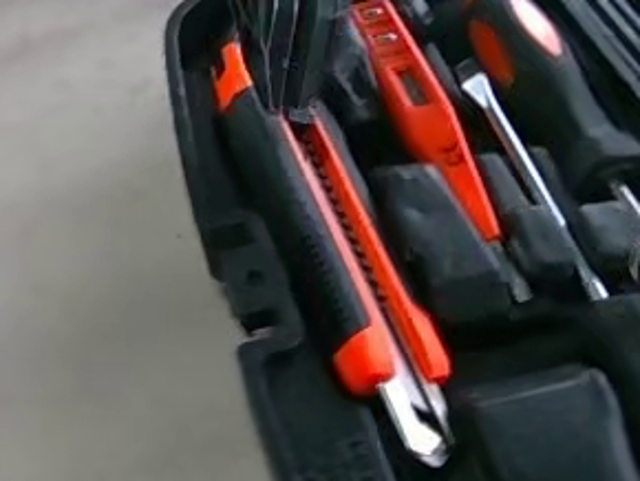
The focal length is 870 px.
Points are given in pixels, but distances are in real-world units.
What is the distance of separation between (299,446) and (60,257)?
8.9 cm

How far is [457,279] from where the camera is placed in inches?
8.62

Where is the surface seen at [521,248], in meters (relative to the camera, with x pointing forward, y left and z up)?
(0.226, -0.050, -0.002)

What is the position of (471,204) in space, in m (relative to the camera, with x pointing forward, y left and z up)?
(0.236, -0.039, 0.010)

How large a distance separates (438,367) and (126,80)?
0.464 feet

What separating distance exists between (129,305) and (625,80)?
152 millimetres

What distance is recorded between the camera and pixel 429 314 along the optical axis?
22.0 cm

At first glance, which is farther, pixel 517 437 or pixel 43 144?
pixel 43 144

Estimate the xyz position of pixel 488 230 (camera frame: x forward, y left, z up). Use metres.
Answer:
(0.234, -0.043, 0.003)

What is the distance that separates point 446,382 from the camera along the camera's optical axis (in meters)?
0.211

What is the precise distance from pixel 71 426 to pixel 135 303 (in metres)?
0.037

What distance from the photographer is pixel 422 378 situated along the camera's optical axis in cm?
20.8

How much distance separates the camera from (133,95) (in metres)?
0.277

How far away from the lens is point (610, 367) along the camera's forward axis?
0.691 feet

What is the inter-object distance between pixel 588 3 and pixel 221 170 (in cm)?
13.1

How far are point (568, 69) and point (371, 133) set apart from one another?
2.32 inches

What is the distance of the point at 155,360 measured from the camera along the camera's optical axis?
0.221 m

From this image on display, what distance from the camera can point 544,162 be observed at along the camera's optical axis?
24.9 cm

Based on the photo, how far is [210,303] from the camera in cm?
23.2

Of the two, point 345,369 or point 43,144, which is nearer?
point 345,369
